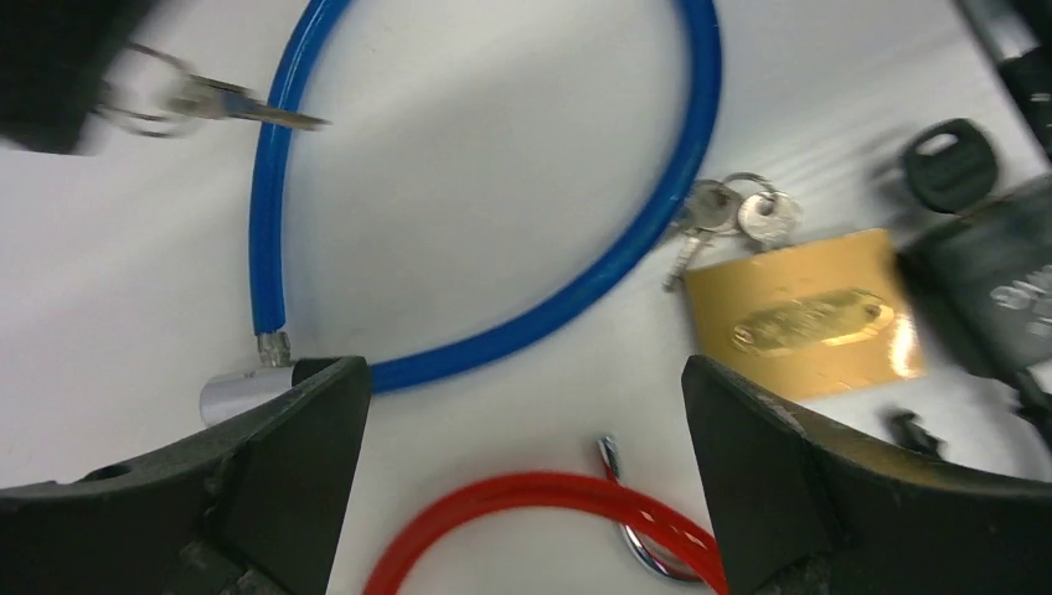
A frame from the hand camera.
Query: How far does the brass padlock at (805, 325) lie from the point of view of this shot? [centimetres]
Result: about 17.6 centimetres
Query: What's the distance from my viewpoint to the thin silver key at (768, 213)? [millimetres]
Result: about 189 millimetres
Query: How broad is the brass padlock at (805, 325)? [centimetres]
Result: about 6.6 centimetres
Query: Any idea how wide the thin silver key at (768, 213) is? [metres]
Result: about 0.020 metres
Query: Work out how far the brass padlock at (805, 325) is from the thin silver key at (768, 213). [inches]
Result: about 1.6 inches
